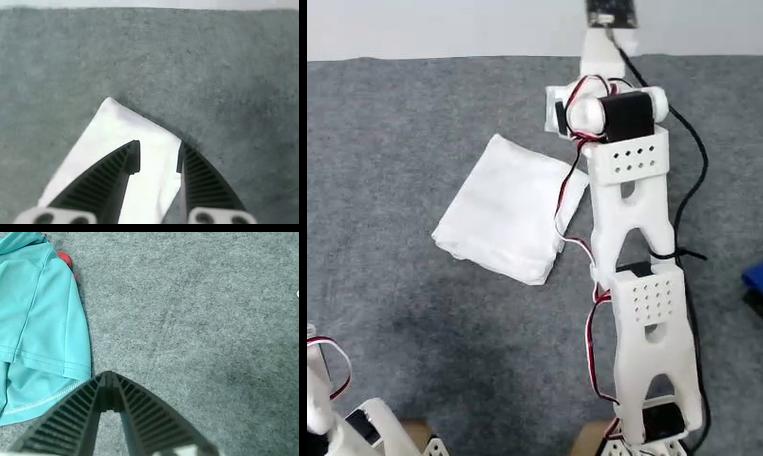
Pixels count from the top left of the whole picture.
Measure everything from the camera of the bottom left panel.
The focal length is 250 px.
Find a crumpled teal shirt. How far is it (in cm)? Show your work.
Pixel: (17, 325)
Endpoints: (10, 232), (24, 420)
Apparent size = sqrt((24 - 10)**2 + (420 - 232)**2) = 189 px
True size ~ 22.5 cm
Depth = focal length * true size / apparent size = 250 * 22.5 / 189 = 29.8 cm
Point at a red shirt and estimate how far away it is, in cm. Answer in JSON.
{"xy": [65, 258], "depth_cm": 34.1}
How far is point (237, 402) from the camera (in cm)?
24.6
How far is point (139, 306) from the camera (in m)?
0.303
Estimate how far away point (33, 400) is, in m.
0.296
